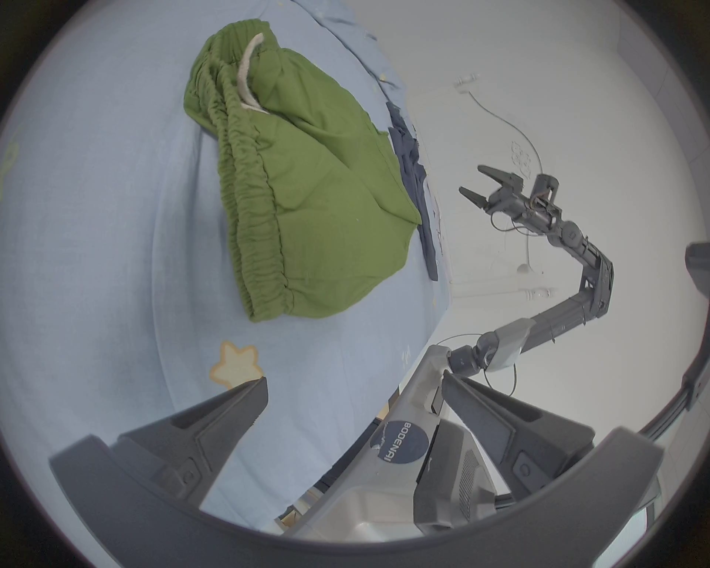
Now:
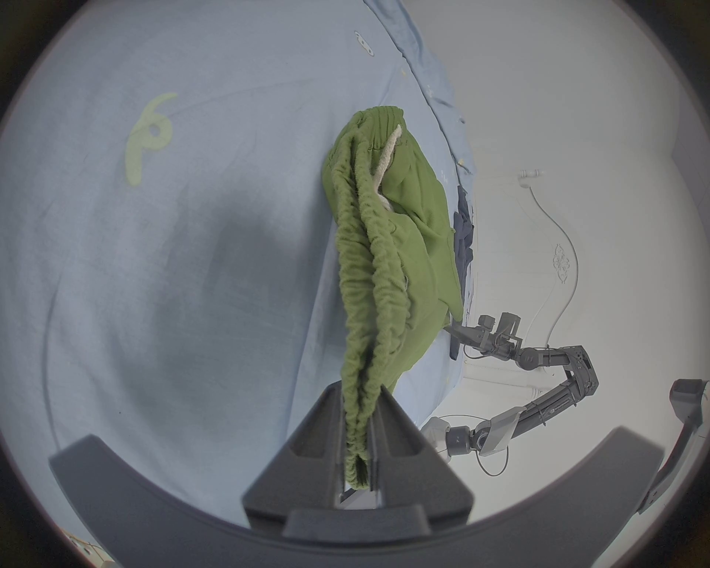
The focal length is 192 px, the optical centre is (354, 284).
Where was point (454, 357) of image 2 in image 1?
[435, 279]
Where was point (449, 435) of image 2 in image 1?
[452, 359]
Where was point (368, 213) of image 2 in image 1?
moved
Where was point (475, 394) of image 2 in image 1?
[470, 311]
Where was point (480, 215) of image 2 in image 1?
[424, 132]
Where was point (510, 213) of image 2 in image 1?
[455, 122]
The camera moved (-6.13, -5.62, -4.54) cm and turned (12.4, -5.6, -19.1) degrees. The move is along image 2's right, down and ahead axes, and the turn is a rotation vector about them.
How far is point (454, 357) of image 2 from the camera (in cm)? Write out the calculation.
Match in image 1: (435, 279)
Lens distortion: too large to triangulate
Depth by eye ≈ 59.6 cm
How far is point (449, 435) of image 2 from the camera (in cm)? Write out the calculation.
Match in image 1: (452, 359)
Lens distortion: too large to triangulate
Depth by eye ≈ 41.0 cm
